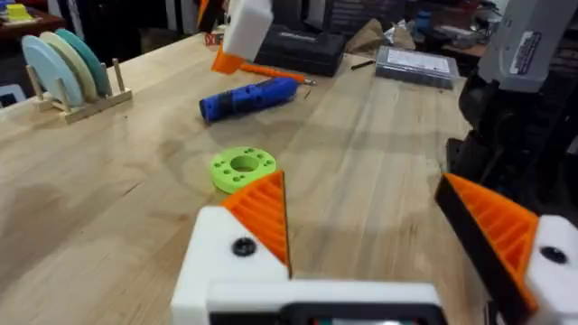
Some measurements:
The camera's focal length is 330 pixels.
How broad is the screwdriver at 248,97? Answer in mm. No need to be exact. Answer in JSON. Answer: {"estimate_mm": 49}
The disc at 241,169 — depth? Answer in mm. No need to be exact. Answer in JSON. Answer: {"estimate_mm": 456}
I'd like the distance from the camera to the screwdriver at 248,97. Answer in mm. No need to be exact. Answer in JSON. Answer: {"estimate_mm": 580}
